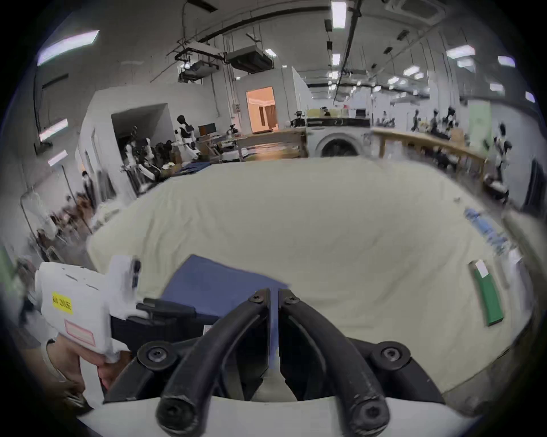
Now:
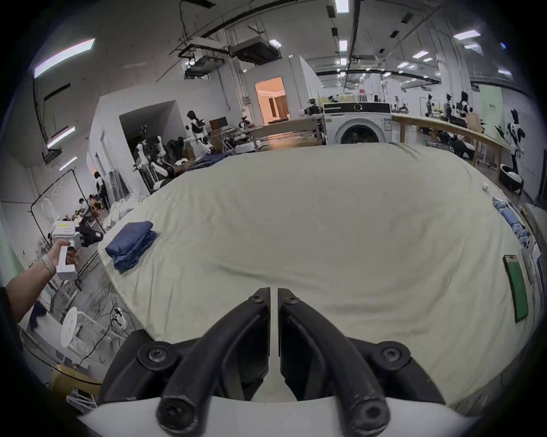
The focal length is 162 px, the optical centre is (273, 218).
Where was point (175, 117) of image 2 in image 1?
[165, 120]
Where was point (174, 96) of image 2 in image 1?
[166, 99]
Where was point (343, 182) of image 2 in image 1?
[311, 196]
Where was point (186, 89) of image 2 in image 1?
[178, 92]
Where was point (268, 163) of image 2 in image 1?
[247, 174]
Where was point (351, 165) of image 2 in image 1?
[322, 179]
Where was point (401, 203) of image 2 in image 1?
[360, 216]
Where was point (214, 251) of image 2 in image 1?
[192, 253]
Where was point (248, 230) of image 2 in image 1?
[221, 236]
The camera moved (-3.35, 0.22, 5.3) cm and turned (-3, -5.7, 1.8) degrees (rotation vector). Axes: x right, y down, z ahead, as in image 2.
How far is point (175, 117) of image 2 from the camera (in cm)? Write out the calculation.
Match in image 1: (165, 120)
Lens distortion: too large to triangulate
Depth ≈ 358.9 cm
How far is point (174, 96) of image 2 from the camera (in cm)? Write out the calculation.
Match in image 1: (166, 99)
Lens distortion: too large to triangulate
Depth ≈ 332.6 cm
